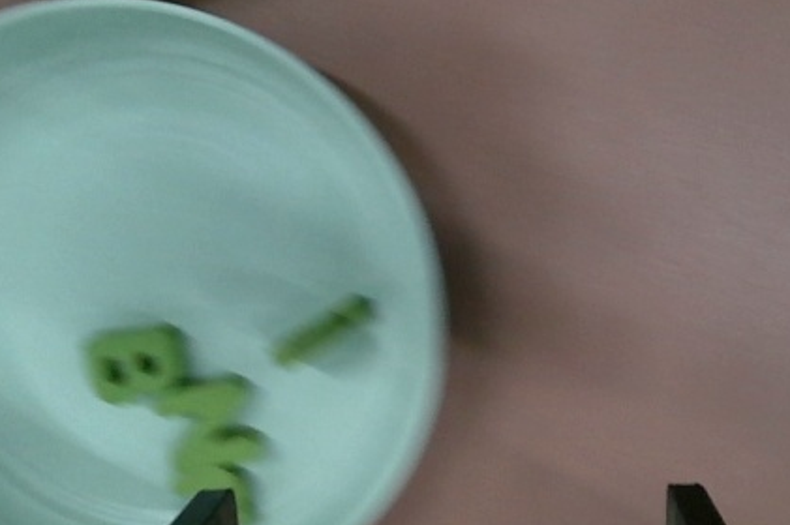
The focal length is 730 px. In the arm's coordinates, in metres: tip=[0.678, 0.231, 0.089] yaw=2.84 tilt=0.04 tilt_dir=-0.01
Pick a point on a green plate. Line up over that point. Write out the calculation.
Green plate: pixel (119, 162)
Spot straight below the gripper: (478, 368)
Offset right in the picture: about -0.119 m
Offset up in the picture: about 0.074 m
Picture right, in the arm's axes = (cos(yaw), sin(yaw)) = (cos(2.84), sin(2.84)) = (-0.955, 0.297)
Picture up, in the arm's axes = (-sin(yaw), cos(yaw)) = (-0.297, -0.955)
Move = offset right * picture right + offset up * picture up = -0.119 * (-0.955, 0.297) + 0.074 * (-0.297, -0.955) = (0.092, -0.106) m
Goal = tip + move = (0.678, 0.231) + (0.092, -0.106) = (0.770, 0.125) m
Distance to move = sqrt(0.092^2 + (-0.106)^2) = 0.140 m
Lined up before the move (within 0.02 m)? 0.140 >= 0.02, so no
